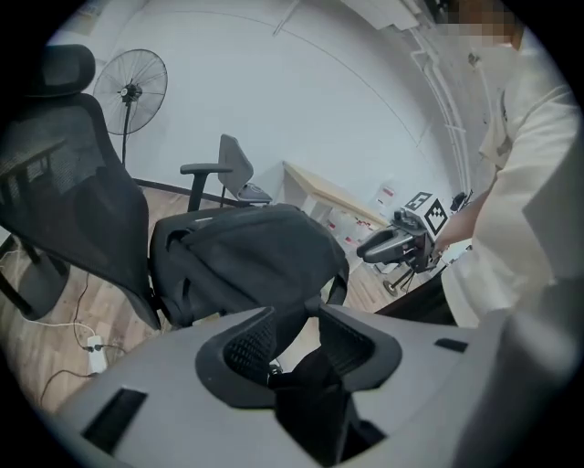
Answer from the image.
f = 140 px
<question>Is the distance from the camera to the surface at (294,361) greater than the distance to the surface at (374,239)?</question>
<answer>Yes</answer>
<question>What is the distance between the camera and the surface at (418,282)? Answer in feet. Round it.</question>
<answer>~8 ft</answer>
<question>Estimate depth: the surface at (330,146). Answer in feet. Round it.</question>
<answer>~5 ft</answer>
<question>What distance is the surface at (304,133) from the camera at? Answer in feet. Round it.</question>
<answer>~5 ft</answer>
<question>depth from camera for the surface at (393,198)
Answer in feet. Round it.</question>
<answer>~6 ft</answer>
